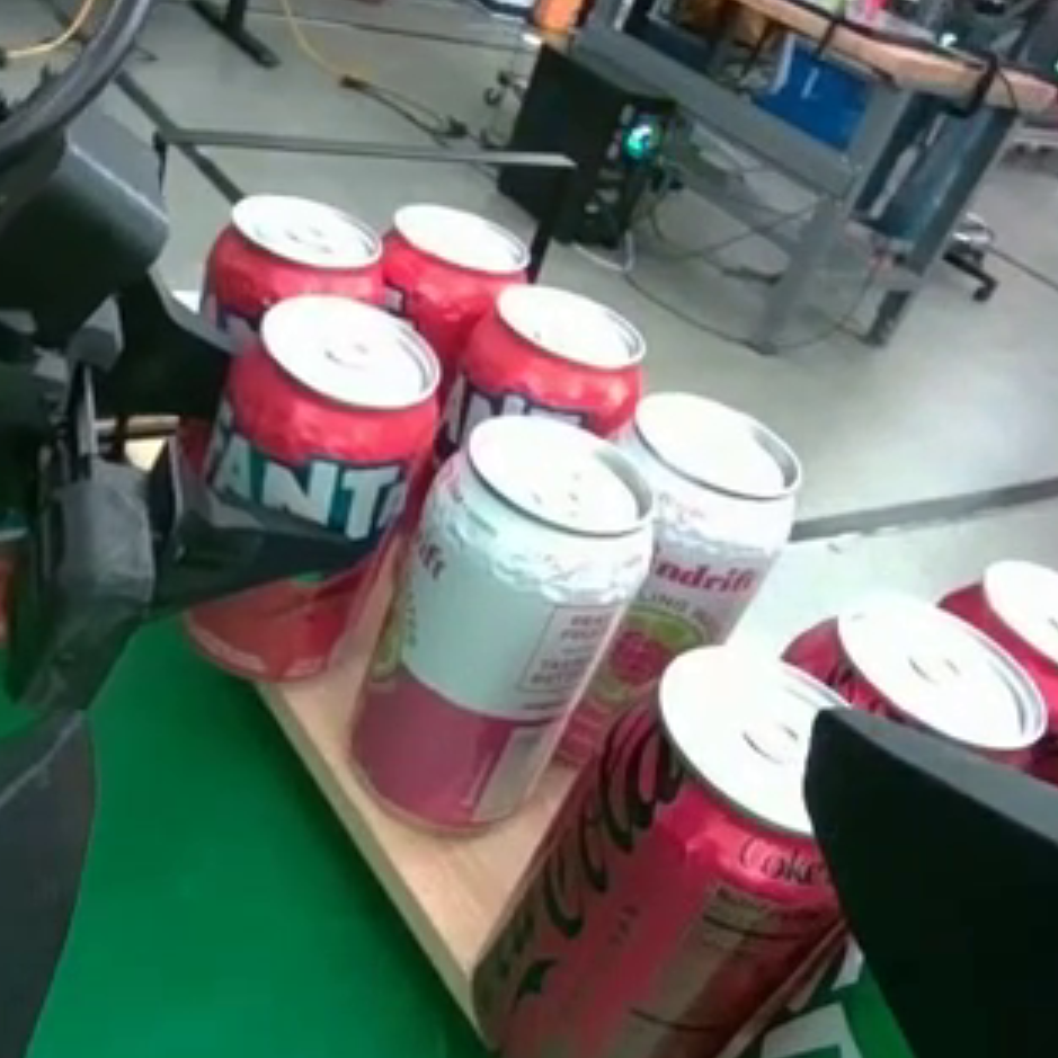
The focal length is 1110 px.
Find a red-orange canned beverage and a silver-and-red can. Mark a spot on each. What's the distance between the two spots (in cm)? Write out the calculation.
Red-orange canned beverage: at (894, 654), depth ~ 27.4 cm
Silver-and-red can: at (667, 921), depth ~ 23.4 cm
Offset in the image plane ~ 8.6 cm
Depth offset = 27.4 - 23.4 = 4.0 cm
Total distance = sqrt(offset in the image plane**2 + depth offset**2) = sqrt(8.6**2 + 4.0**2) = 9.5 cm
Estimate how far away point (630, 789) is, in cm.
23.6
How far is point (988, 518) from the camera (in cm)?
263.7
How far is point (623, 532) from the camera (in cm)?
29.3
